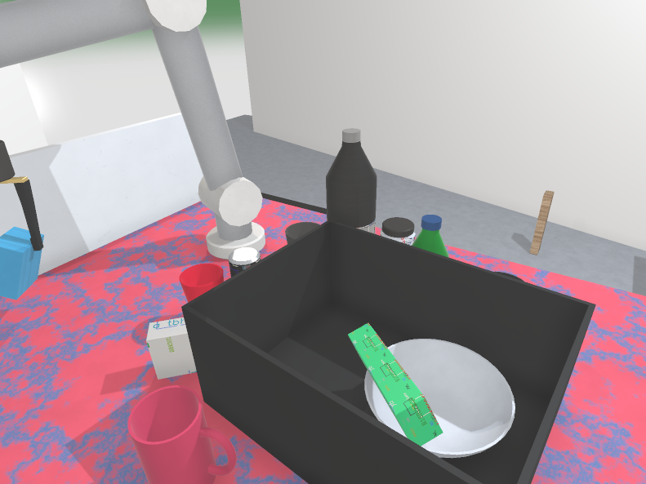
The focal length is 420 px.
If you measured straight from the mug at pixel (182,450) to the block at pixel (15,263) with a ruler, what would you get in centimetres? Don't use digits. Forty-eight centimetres.
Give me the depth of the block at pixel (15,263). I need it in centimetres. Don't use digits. Seventy centimetres.
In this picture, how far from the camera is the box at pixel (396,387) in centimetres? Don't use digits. Forty-four centimetres.
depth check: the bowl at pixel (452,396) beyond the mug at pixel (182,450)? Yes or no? Yes.
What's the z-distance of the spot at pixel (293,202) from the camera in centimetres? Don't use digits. Two hundred seventy-four centimetres.
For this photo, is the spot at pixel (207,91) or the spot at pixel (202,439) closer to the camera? The spot at pixel (202,439).
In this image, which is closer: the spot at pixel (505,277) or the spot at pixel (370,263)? The spot at pixel (505,277).
